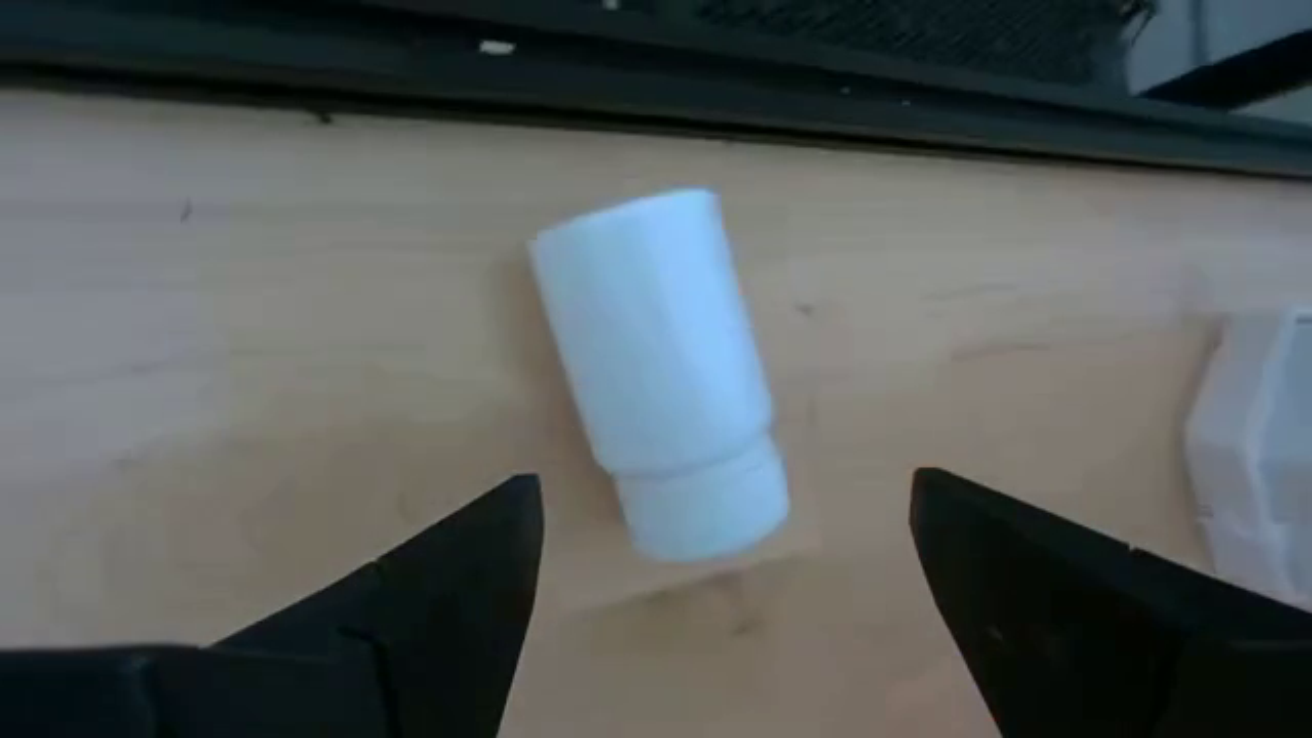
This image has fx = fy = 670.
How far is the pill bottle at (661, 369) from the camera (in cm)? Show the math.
Real span ≈ 7.4 cm
Edge pixels: (618, 205), (711, 558)
Span in the image = √((711 − 618)² + (558 − 205)²) = 365 px
Depth = focal length × real span ÷ span in the image = 670 × 7.4 ÷ 365 = 13.6 cm
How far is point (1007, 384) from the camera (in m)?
0.22
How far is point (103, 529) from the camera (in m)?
0.11
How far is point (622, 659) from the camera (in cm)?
15.8
